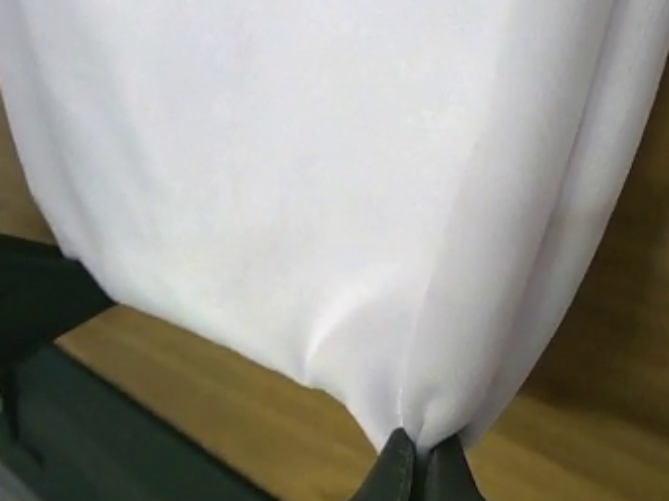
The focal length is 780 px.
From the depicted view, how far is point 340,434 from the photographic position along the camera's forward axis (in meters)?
0.225

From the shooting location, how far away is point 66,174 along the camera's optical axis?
0.256 m

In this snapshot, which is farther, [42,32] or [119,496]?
[119,496]

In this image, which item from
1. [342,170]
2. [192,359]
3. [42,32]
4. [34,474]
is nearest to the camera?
[342,170]

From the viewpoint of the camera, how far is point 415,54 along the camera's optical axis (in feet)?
0.494

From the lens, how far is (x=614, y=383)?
0.485 feet

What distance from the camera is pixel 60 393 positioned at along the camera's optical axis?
37.6cm

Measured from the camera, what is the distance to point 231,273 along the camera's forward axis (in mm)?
214

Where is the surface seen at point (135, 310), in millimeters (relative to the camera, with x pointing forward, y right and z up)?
(294, -71, -23)

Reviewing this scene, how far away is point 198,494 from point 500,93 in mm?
225

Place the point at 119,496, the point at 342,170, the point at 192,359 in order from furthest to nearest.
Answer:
the point at 119,496 → the point at 192,359 → the point at 342,170

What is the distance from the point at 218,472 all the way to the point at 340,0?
18.8 centimetres

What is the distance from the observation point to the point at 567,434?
0.529 ft

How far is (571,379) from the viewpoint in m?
0.156

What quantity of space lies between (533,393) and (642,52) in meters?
0.078

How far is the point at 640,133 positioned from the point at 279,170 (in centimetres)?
9.0

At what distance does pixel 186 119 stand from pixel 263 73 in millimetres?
34

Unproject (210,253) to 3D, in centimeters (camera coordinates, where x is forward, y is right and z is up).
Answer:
(21.8, -3.3, -0.1)

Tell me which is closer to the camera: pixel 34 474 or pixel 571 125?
pixel 571 125

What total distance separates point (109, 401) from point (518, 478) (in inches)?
8.36

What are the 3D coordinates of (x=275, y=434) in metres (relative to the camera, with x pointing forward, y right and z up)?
(0.252, -0.019, -0.060)

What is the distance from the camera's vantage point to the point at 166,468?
0.319 metres
